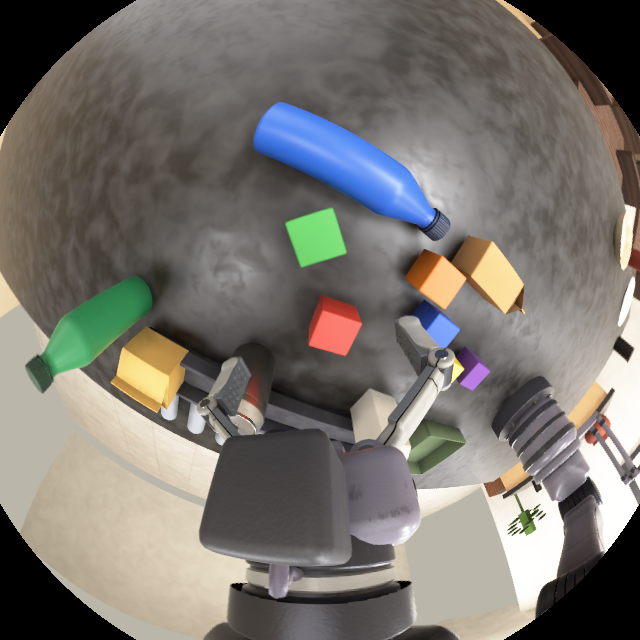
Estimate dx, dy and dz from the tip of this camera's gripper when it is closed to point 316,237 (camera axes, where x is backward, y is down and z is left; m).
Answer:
(-0.056, -0.089, 0.002)

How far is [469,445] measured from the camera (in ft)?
1.504

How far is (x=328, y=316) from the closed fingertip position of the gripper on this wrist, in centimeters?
9.3

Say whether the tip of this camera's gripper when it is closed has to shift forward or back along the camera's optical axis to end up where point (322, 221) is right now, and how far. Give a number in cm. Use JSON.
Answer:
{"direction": "forward", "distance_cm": 4.9}

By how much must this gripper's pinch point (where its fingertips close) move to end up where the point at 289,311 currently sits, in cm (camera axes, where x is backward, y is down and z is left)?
(-13.6, -2.7, 3.5)

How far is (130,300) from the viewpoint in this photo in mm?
202

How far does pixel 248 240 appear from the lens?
22.4cm

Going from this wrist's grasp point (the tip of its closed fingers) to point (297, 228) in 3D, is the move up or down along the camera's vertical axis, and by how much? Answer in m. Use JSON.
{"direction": "up", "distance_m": 0.096}

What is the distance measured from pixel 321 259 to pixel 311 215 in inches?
1.59

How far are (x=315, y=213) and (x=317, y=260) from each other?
0.138 ft

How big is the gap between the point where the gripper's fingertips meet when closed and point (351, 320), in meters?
0.100

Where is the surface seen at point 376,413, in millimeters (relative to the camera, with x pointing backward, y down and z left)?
(-279, 128, -77)

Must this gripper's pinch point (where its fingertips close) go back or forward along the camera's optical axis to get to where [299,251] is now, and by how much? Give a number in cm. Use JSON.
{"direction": "forward", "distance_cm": 6.1}

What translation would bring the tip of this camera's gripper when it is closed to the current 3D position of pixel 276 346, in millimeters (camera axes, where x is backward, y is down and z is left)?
(-158, 18, 56)

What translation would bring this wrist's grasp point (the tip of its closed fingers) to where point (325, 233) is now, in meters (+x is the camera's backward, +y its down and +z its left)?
(-0.054, -0.092, -0.006)

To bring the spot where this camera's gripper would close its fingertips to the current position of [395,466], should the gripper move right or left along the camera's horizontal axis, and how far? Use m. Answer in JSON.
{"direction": "right", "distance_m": 0.020}

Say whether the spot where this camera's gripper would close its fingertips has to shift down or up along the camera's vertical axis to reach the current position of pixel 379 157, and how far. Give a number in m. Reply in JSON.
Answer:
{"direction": "up", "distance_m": 0.151}

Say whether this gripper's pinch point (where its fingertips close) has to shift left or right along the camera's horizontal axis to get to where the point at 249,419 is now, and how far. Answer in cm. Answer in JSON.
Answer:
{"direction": "left", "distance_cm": 6.4}

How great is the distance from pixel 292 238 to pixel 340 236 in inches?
1.65

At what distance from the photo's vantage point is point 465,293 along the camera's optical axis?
0.255 meters
